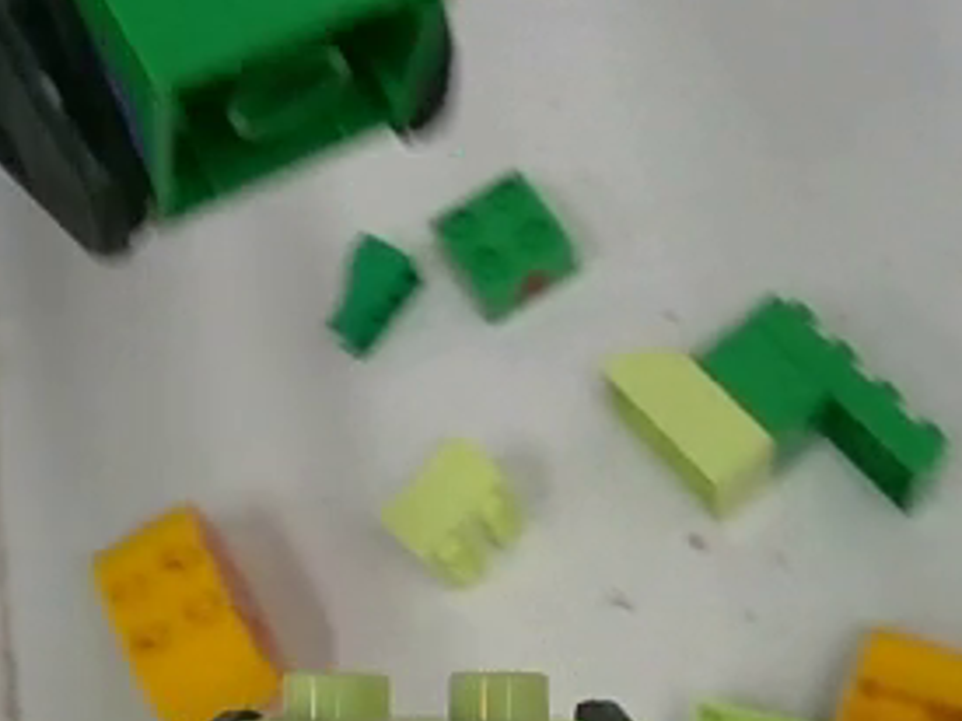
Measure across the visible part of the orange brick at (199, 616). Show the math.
Actual size ~ 3.5 cm
Opposite edges: (128, 652), (246, 593)
Size in the image = sqrt((246 - 128)**2 + (652 - 593)**2) = 132 px
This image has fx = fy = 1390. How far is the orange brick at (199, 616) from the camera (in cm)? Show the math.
Distance from the camera = focal length * actual size / size in the image = 1390 * 3.5 / 132 = 36.9 cm
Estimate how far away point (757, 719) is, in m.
0.344
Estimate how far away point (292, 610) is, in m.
0.403
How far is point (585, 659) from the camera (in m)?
0.380
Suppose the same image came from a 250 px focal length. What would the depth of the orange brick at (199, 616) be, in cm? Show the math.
Distance from the camera = focal length * actual size / size in the image = 250 * 3.5 / 132 = 6.6 cm
